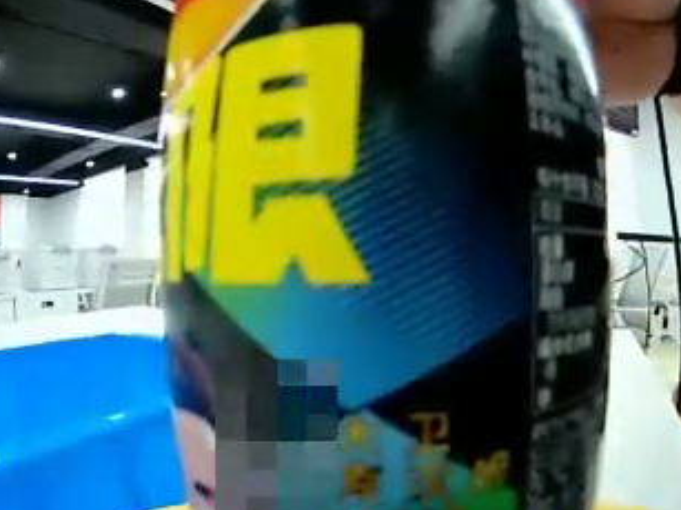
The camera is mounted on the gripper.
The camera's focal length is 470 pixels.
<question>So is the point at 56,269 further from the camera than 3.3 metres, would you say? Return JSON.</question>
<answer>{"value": false}</answer>
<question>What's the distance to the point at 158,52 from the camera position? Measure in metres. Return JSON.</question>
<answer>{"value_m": 3.79}</answer>
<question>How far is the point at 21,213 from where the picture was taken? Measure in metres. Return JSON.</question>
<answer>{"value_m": 5.49}</answer>
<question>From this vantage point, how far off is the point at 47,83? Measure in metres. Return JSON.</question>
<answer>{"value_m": 3.85}</answer>
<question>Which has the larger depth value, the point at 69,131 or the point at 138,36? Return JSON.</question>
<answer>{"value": "point at 69,131"}</answer>
